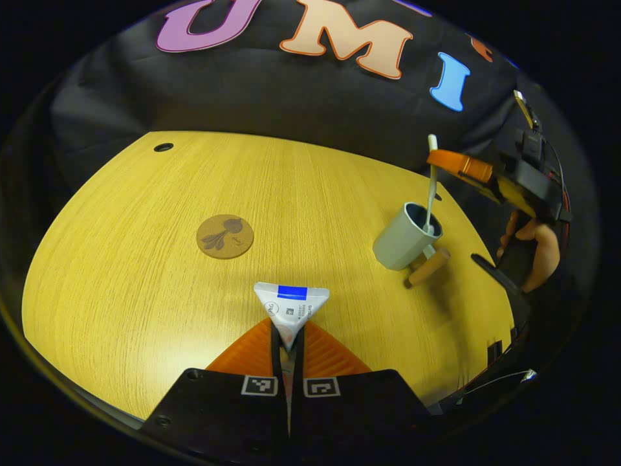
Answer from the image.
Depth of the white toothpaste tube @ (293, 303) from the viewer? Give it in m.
About 0.132 meters.
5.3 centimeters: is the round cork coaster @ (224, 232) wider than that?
Yes.
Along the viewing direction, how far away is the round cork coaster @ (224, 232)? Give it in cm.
The depth is 30.7 centimeters.
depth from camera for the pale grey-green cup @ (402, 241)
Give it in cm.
Around 28.3 centimeters.
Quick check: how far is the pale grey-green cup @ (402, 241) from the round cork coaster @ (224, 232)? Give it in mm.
Just about 274 millimeters.
